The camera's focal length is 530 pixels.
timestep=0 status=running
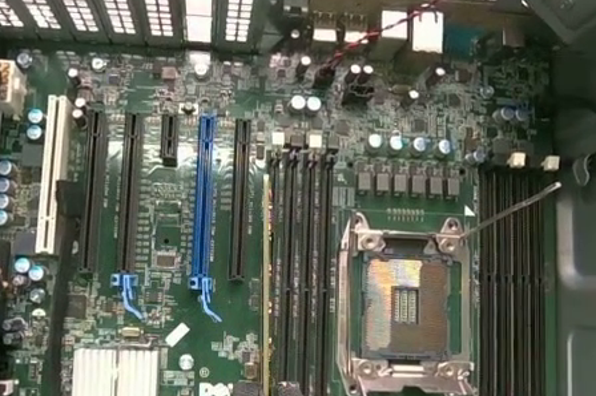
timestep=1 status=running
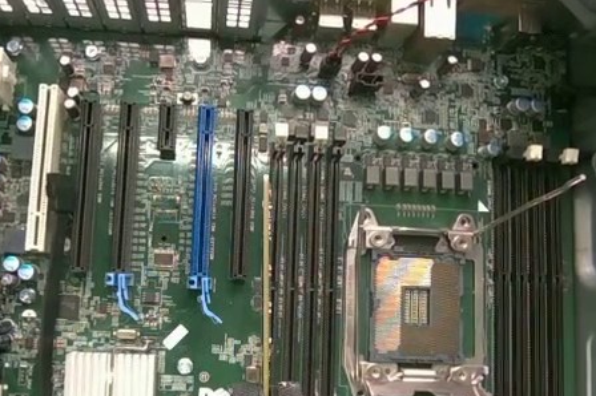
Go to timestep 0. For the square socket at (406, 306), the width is 5 cm.
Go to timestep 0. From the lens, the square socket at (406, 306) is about 29 cm away.
